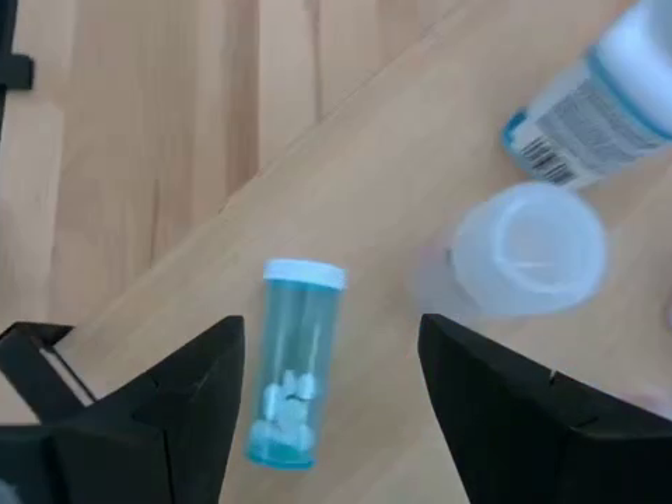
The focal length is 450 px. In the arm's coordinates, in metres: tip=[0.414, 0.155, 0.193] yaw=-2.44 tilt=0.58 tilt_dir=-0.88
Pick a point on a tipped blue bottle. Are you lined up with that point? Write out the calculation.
Tipped blue bottle: pixel (296, 360)
Going straight down, the gripper lands at: (320, 336)
Error right in the picture ≈ -0.008 m
Error up in the picture ≈ -0.008 m
Picture right, in the arm's axes = (cos(yaw), sin(yaw)) = (cos(-2.44), sin(-2.44)) = (-0.764, -0.645)
Picture up, in the arm's axes = (-sin(yaw), cos(yaw)) = (0.645, -0.764)
Move = error right × picture right + error up × picture up = -0.008 × (-0.764, -0.645) + (-0.008) × (0.645, -0.764) = (0.001, 0.011) m
Goal = tip + move = (0.414, 0.155) + (0.001, 0.011) = (0.415, 0.166) m
Length of the move = √(0.001² + 0.011²) = 0.011 m
Lined up (within 0.02 m)? 0.011 < 0.02, so yes
